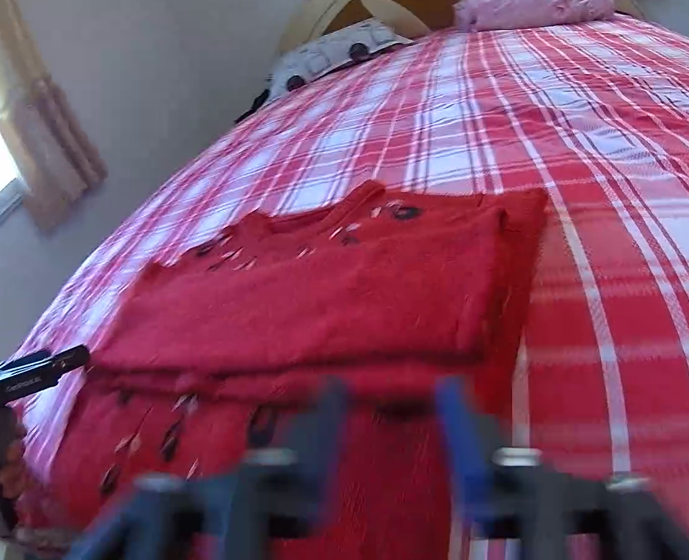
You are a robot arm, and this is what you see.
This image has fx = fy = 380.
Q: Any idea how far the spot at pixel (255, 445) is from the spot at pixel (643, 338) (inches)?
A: 7.8
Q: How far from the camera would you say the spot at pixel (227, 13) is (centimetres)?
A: 168.6
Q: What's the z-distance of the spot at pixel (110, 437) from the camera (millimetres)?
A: 242
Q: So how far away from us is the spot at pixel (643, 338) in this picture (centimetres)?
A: 12.8
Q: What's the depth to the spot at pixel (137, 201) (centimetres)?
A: 162.7
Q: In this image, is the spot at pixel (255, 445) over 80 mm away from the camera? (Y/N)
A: Y
